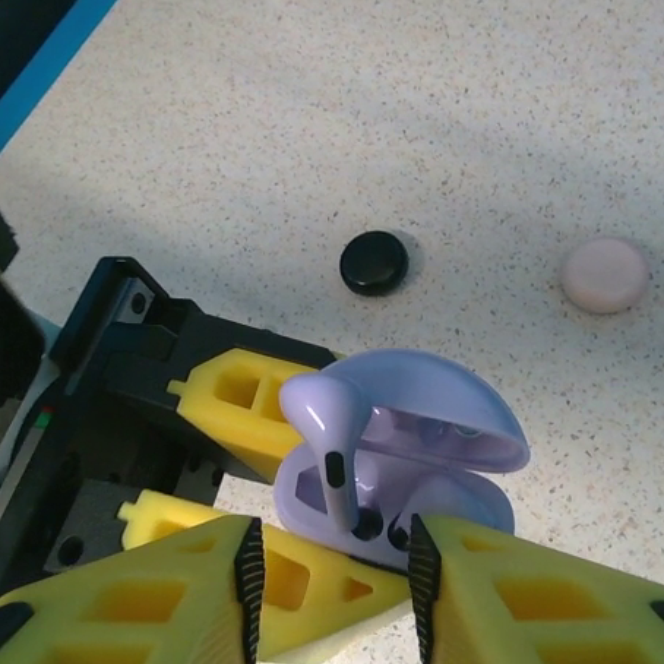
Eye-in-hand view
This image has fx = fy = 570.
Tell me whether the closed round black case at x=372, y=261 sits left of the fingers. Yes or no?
No

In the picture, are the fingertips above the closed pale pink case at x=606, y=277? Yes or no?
No.

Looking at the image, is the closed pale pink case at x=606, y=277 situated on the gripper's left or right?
Right, as far as I can tell.

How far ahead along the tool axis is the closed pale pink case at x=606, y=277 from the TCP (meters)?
About 0.259 m, forward only.

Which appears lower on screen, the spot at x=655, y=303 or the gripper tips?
The gripper tips are lower in the 2D image.

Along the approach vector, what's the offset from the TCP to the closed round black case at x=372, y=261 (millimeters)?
I'd say 313 mm.

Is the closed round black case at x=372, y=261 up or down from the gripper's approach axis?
You'd move down.

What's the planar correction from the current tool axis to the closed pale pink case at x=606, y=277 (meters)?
Move the gripper 0.168 m right and 0.052 m down.

